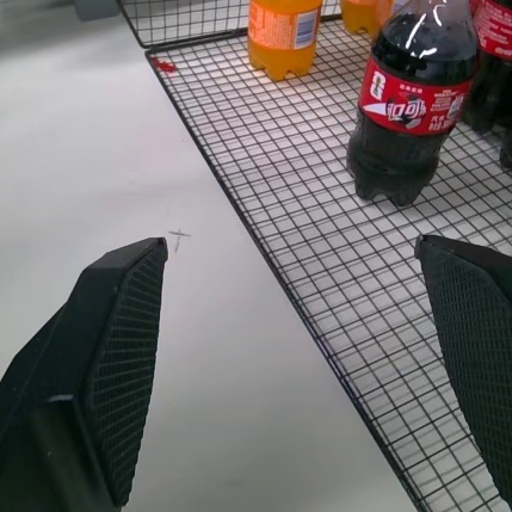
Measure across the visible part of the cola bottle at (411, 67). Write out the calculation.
Actual size ≈ 5.8 cm
Edges: (370, 56), (469, 83)
Size in pixels = √((469 - 370)² + (83 - 56)²) = 103 px
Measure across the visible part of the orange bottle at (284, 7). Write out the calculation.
Actual size ≈ 5.6 cm
Edges: (250, 5), (319, 11)
Size in pixels = √((319 - 250)² + (11 - 5)²) = 69 px
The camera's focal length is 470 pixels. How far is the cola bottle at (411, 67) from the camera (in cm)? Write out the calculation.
Distance = focal length × actual size / size in pixels = 470 × 5.8 / 103 = 26.5 cm
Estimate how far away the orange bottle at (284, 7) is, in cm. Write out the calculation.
Distance = focal length × actual size / size in pixels = 470 × 5.6 / 69 = 38.1 cm
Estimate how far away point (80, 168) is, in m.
0.33
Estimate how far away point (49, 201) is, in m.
0.31
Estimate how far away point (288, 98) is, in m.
0.40
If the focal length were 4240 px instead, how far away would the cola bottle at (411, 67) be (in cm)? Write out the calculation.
Distance = focal length × actual size / size in pixels = 4240 × 5.8 / 103 = 238.8 cm
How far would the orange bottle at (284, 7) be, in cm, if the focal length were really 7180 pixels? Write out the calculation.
Distance = focal length × actual size / size in pixels = 7180 × 5.6 / 69 = 582.7 cm
